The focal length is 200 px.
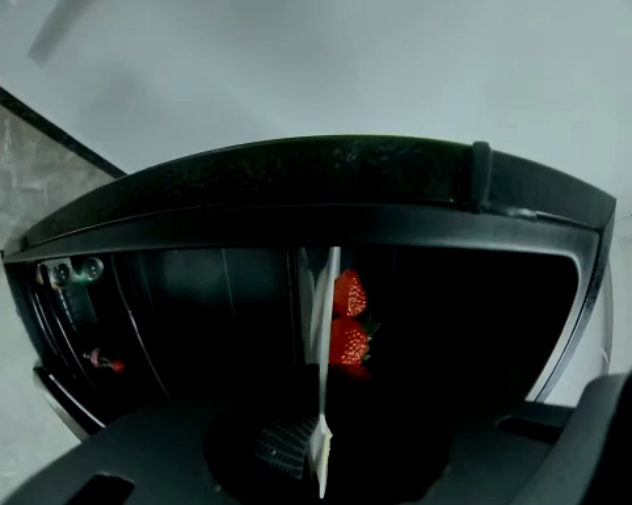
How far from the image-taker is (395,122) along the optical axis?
425 mm

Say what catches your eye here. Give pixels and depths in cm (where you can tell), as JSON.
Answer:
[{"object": "strawberries", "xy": [348, 318], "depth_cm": 12.9}, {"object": "plate", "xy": [323, 365]}]

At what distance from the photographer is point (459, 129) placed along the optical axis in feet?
1.300

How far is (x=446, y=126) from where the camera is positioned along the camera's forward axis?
40.0cm

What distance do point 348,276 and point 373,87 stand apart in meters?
0.437

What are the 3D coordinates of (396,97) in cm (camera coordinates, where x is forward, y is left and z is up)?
(36.0, -17.4, 34.3)

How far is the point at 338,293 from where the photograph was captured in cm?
13.0

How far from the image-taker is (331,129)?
18.62 inches

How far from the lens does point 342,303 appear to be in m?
0.130

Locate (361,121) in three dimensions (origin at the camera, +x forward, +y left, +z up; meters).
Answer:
(0.439, -0.110, 0.326)

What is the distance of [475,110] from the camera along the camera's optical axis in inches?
13.14

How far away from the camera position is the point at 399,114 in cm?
40.2
